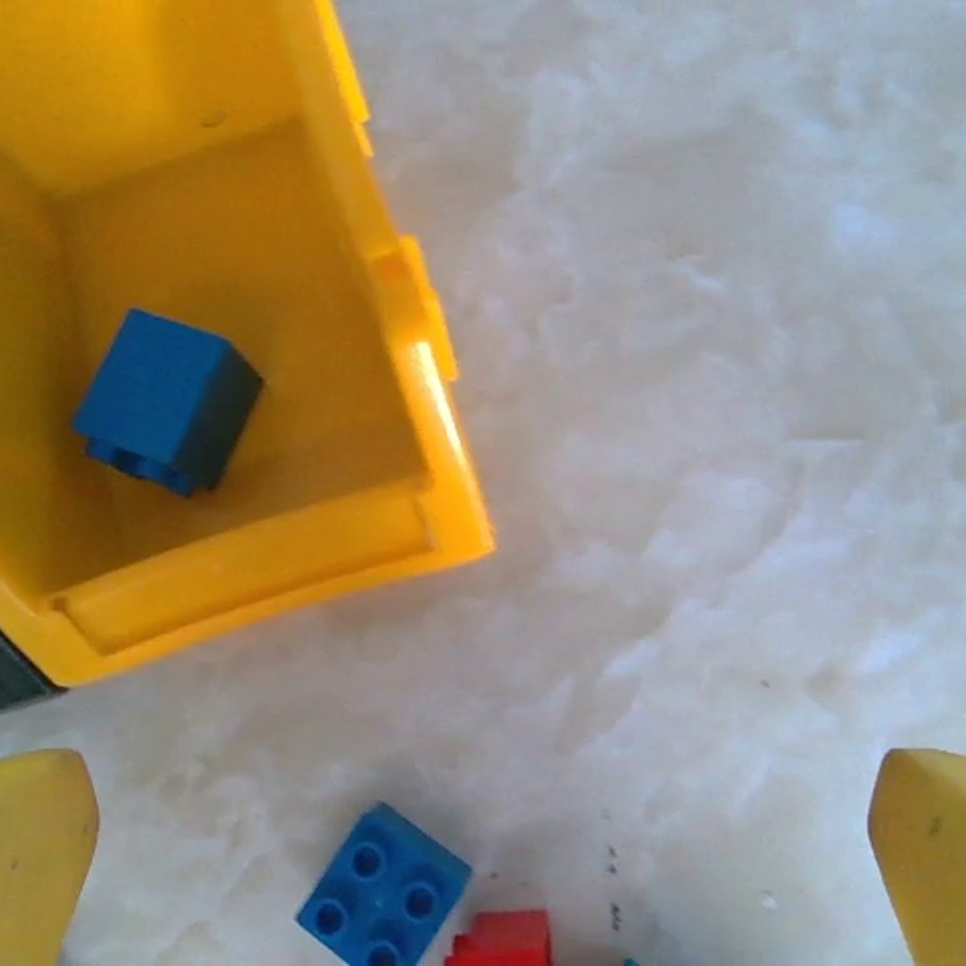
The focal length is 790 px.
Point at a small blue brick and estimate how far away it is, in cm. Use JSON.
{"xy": [379, 906], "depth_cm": 19.4}
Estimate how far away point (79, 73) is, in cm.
22.4
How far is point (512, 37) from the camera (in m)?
0.270
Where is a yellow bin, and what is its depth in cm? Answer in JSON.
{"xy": [65, 162], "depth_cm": 25.0}
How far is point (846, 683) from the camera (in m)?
0.214
